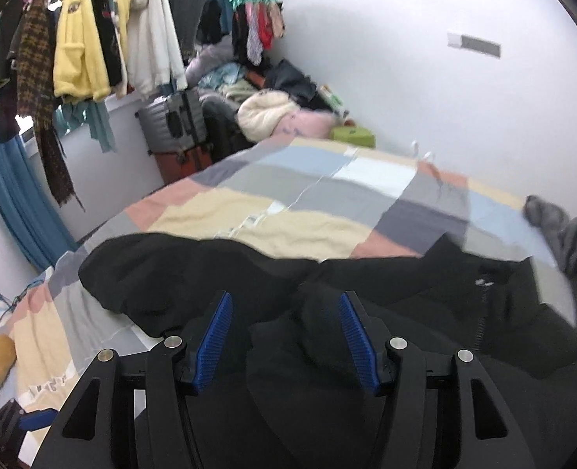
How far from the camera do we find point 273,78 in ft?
4.592

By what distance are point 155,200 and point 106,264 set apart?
312mm

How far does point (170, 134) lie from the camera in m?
1.351

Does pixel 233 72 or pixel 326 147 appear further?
pixel 233 72

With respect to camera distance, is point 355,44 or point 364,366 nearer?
point 364,366

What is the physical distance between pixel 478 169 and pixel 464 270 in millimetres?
1378

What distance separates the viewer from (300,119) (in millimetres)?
1368

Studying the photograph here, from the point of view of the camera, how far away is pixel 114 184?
156.7 cm

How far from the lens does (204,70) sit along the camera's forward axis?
1.368 m

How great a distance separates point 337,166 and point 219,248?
0.459m

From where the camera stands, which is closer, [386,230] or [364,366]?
[364,366]

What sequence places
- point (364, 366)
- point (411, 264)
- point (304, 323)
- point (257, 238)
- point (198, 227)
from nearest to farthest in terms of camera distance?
1. point (364, 366)
2. point (304, 323)
3. point (411, 264)
4. point (257, 238)
5. point (198, 227)

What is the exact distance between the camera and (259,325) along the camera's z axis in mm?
243

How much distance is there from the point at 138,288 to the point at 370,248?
14.20 inches

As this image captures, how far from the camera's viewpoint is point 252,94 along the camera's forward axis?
4.793 ft

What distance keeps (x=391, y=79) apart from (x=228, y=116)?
1.115 meters

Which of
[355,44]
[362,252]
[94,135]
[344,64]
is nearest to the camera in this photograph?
[362,252]

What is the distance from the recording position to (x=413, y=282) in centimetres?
27.1

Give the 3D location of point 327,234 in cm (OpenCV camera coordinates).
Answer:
(6.9, 0.0, 42.2)

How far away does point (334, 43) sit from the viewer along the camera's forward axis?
1237 mm

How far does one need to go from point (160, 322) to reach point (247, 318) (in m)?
0.108

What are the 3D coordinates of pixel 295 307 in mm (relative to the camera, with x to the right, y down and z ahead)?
(8, 82, 262)

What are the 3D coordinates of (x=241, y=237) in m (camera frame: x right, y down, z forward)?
(-0.086, 0.006, 0.440)
